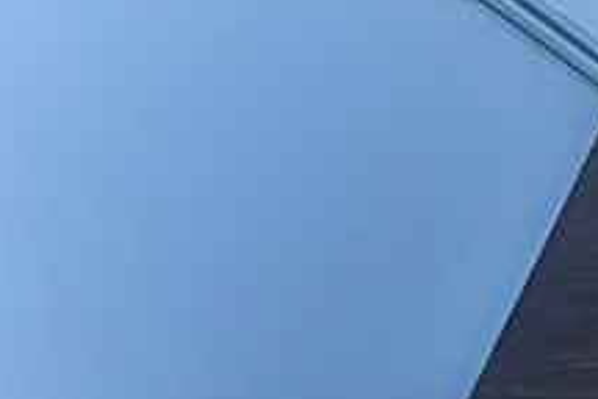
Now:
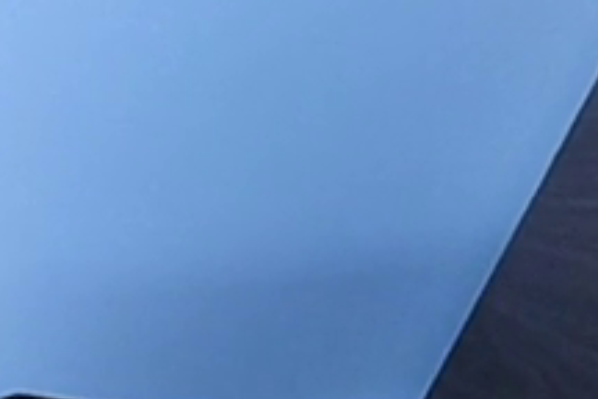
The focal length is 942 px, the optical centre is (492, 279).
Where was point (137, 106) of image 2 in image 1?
[92, 302]
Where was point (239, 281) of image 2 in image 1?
out of view
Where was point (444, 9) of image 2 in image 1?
[385, 202]
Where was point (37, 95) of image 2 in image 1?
out of view
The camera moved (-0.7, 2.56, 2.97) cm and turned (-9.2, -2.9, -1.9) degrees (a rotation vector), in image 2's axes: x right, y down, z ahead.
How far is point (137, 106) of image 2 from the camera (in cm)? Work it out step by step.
Match in image 1: (92, 302)
Lens distortion: too large to triangulate
Depth ≈ 65.2 cm
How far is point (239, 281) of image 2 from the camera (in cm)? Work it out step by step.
Match in image 1: out of view, so can't triangulate
Depth ≈ 69.4 cm
